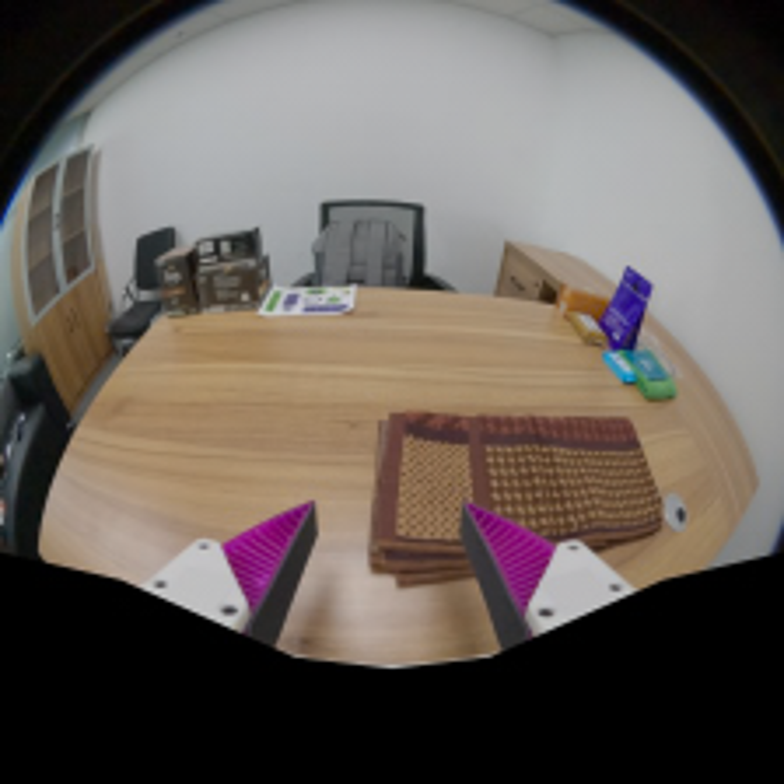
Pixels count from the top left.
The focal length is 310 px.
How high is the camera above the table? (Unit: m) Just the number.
0.274
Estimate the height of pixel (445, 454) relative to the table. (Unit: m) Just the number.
0.016
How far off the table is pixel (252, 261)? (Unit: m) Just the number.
0.102
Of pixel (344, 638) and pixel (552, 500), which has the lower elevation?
pixel (344, 638)
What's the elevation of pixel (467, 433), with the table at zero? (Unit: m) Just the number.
0.015
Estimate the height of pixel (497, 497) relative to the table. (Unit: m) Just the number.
0.017
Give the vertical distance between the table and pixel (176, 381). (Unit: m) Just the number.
0.000
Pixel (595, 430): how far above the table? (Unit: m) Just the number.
0.024
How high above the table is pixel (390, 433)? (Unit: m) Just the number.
0.019
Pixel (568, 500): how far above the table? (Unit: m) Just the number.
0.020
